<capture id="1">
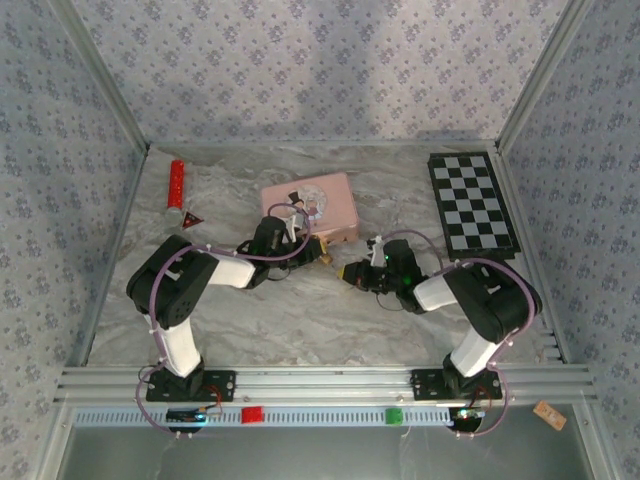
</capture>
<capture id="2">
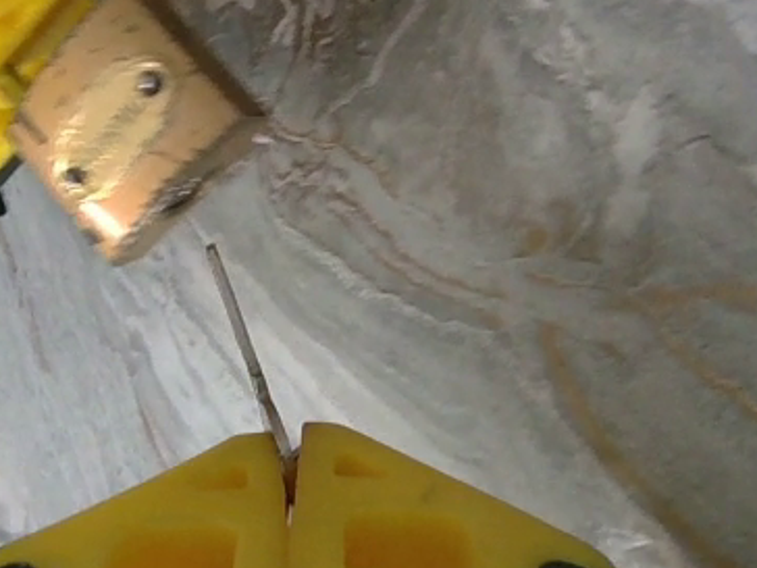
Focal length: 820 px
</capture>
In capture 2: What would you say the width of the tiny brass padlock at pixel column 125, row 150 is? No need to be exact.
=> 29 millimetres.
